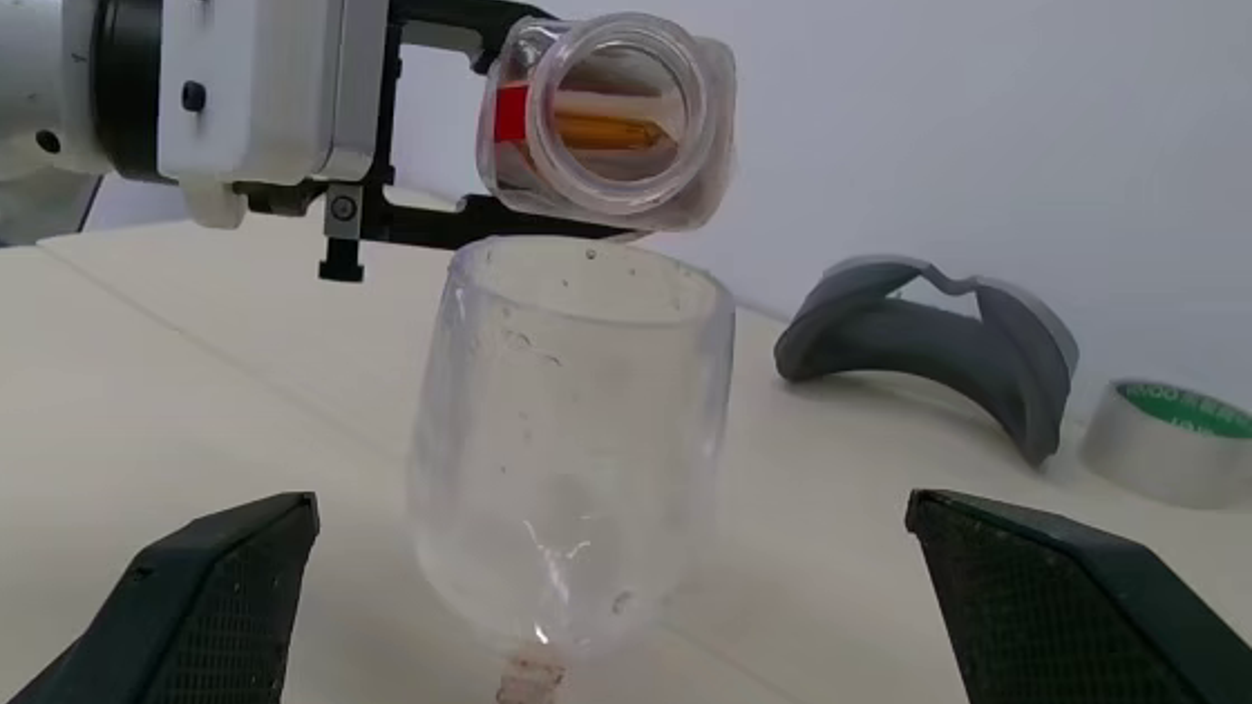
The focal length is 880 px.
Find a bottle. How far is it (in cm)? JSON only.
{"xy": [609, 112], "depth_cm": 18.8}
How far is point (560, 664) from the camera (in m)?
0.205
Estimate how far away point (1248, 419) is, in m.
0.526
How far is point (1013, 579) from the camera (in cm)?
8.2
